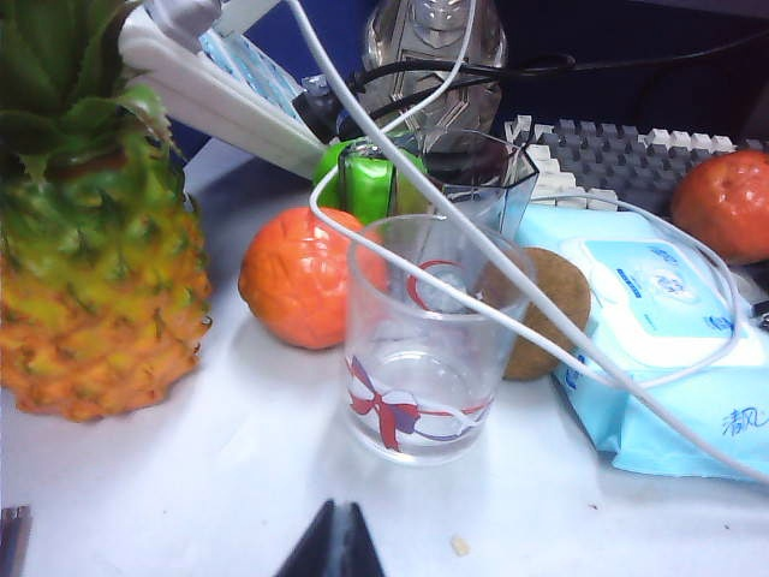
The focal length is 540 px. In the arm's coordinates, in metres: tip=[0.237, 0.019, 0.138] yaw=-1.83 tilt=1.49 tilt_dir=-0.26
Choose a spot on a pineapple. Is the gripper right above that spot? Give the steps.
Pineapple: pixel (90, 241)
Where the gripper would land: below the image
Offset right in the image: about -0.101 m
Offset up in the image: about 0.117 m
Image right, in the arm's axes = (cos(yaw), sin(yaw)) = (cos(-1.83), sin(-1.83)) = (-0.256, -0.967)
Image up, in the arm's axes = (-sin(yaw), cos(yaw)) = (0.967, -0.256)
Move = offset right * image right + offset up * image up = -0.101 * (-0.256, -0.967) + 0.117 * (0.967, -0.256) = (0.139, 0.068) m
Target = tip + move = (0.237, 0.019) + (0.139, 0.068) = (0.376, 0.087) m
Distance to move = sqrt(0.139^2 + 0.068^2) = 0.155 m
Lined up (within 0.02 m)? 0.155 >= 0.02, so no
